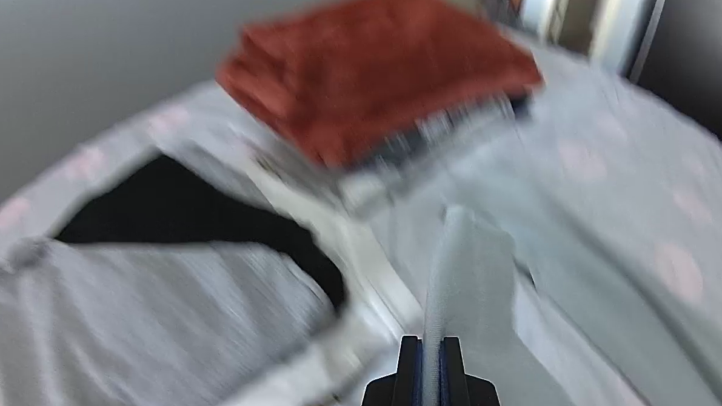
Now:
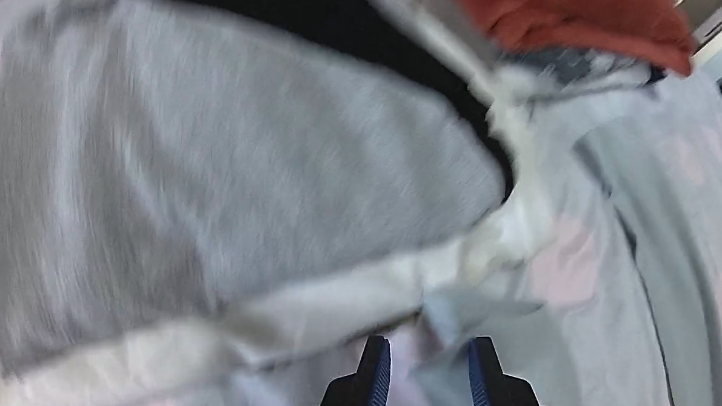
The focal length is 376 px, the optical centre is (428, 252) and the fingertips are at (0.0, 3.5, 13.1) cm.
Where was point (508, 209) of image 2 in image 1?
[360, 304]
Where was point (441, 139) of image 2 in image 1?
[272, 276]
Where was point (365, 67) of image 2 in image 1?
[205, 247]
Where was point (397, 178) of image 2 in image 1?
[243, 319]
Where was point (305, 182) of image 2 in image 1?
[184, 344]
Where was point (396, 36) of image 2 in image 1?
[235, 206]
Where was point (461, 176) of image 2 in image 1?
[291, 298]
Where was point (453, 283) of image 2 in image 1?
[326, 380]
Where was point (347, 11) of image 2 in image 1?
[191, 205]
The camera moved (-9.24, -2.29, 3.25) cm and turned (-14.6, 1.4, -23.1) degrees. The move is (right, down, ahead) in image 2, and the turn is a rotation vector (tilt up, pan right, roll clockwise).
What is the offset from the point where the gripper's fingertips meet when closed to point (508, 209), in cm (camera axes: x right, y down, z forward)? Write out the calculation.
Same point in image 1: (360, 304)
Lens distortion: small
With the camera's turn undone = (360, 304) rotated by (14.6, -1.4, 23.1) degrees = (354, 177)
Disparity in x = 354 - 508 = -154 px
Pixels from centre = 354 - 428 = -74 px
Depth = (focal length * move right - pixels from centre * move ahead) / disparity = (376 * (-9.24) - (-74) * 3.25) / (-154) = (-3474.24 - (-240.5)) / (-154) = -3233.74 / (-154) = 21.0 cm
Right of the camera ≈ 4.6 cm
Down from the camera ≈ -2.5 cm
From the fingertips = (right, down, depth) - fingertips = (4.6, -2.5, 21.0) - (0.0, 3.5, 13.1) = (4.6, -6.0, 7.9) cm
Between the fingers? no
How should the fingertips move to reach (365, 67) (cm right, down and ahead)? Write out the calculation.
Same point in image 1: (205, 247)
Lens distortion: too large to triangulate
Depth by eye ≈ 16.0 cm
Right of the camera ≈ -2.9 cm
Down from the camera ≈ -8.7 cm
From the fingertips = (right, down, depth) - fingertips = (-2.9, -8.7, 16.0) - (0.0, 3.5, 13.1) = (-2.9, -12.2, 2.9) cm
Between the fingers? no
